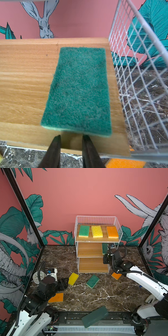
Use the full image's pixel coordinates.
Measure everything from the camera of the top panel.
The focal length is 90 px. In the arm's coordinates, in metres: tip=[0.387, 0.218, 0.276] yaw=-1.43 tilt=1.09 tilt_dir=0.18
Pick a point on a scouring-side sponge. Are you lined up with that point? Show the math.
Scouring-side sponge: pixel (79, 90)
Spot straight below the gripper: (70, 141)
Offset right in the image ≈ 0.013 m
Offset up in the image ≈ 0.046 m
Image right, in the arm's axes = (cos(yaw), sin(yaw)) = (cos(-1.43), sin(-1.43)) = (0.140, -0.990)
Image up, in the arm's axes = (-sin(yaw), cos(yaw)) = (0.990, 0.140)
Move = offset right × image right + offset up × image up = 0.013 × (0.140, -0.990) + 0.046 × (0.990, 0.140) = (0.047, -0.006) m
New position = tip + move = (0.387, 0.218) + (0.047, -0.006) = (0.434, 0.212) m
Distance to move = √(0.047² + (-0.006)²) = 0.047 m
Lined up (within 0.02 m)? 0.047 ≥ 0.02, so no
